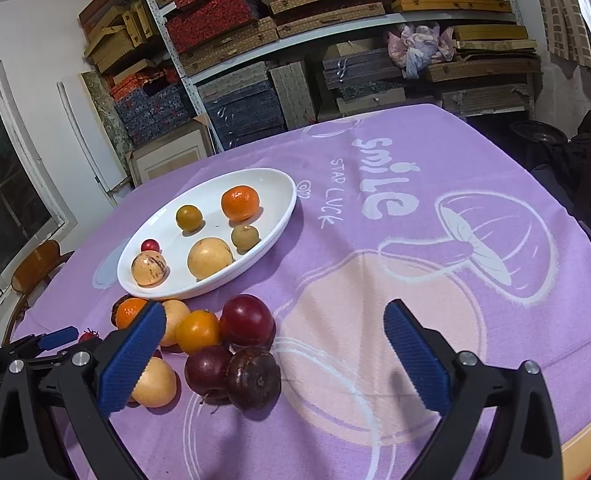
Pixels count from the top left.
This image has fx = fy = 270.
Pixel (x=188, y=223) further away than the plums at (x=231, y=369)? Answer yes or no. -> yes
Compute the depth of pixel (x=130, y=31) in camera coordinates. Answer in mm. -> approx. 981 mm
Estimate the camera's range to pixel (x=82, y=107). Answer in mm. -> approx. 1068 mm
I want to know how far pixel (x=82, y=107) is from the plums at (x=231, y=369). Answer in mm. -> approx. 1777 mm
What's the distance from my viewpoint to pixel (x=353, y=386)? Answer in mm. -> approx. 150 mm
